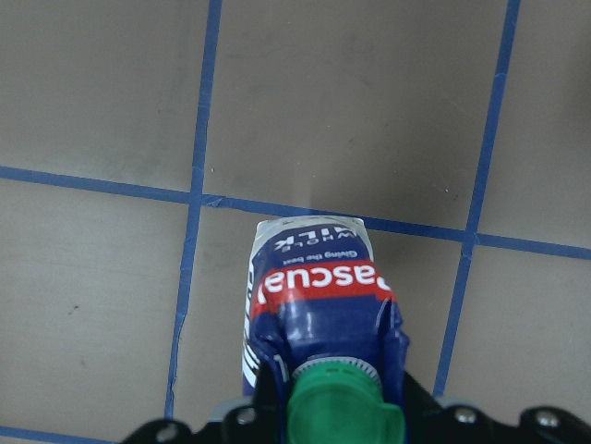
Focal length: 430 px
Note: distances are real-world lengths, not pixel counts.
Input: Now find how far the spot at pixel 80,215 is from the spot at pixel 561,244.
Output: Roughly 41.4 cm
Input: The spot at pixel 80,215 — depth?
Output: Roughly 36.8 cm
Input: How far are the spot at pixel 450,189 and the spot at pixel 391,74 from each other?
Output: Roughly 10.7 cm
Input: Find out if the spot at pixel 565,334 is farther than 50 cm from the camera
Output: No
